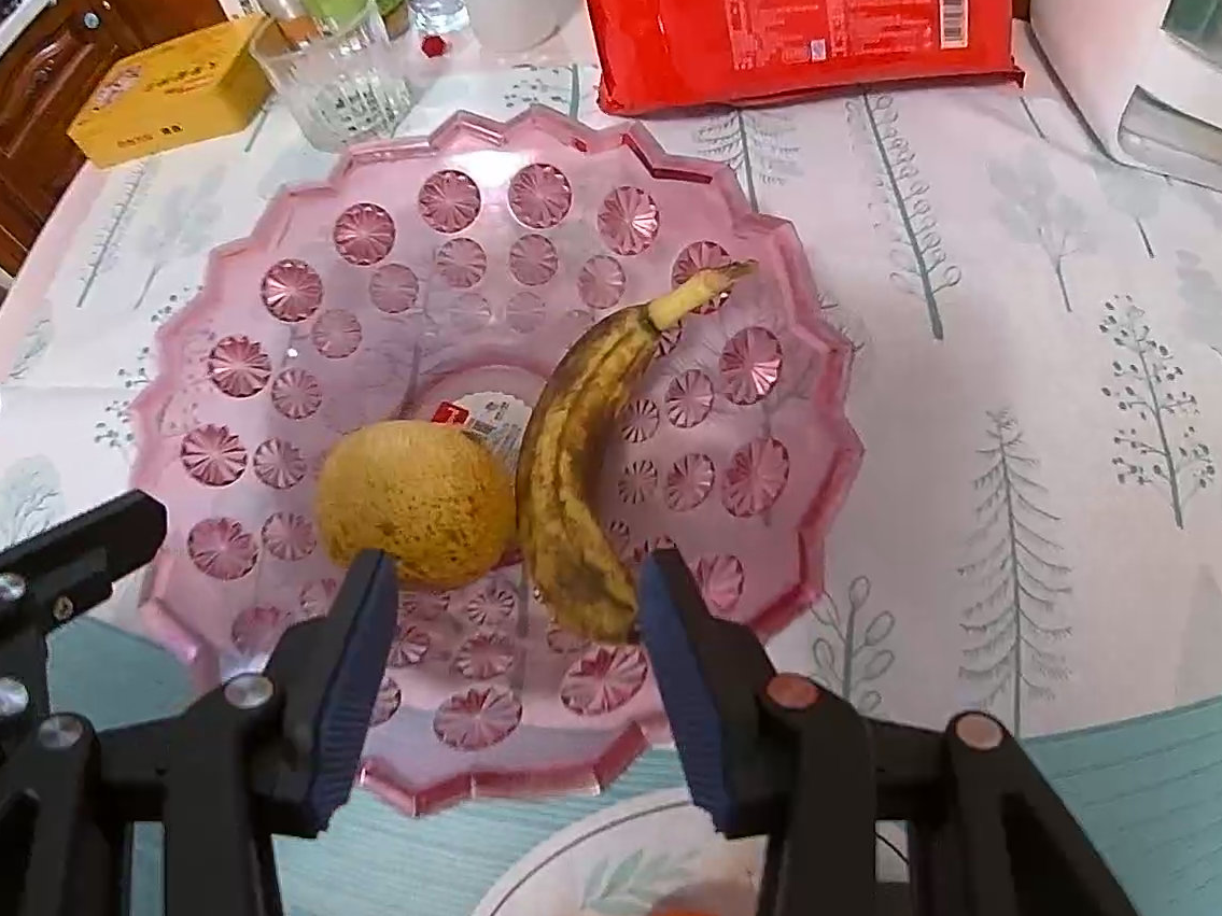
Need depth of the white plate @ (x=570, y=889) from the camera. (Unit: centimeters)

Estimated at 19.7 cm.

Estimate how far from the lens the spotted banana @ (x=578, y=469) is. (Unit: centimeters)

Maybe 23.5 cm.

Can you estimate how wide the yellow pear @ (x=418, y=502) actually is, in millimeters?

Best guess: 70 mm.

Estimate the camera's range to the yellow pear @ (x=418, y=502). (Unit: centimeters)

It's 21.1 cm away.

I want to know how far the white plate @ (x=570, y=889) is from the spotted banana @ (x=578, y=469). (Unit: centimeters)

Straight line: 16.5 cm.

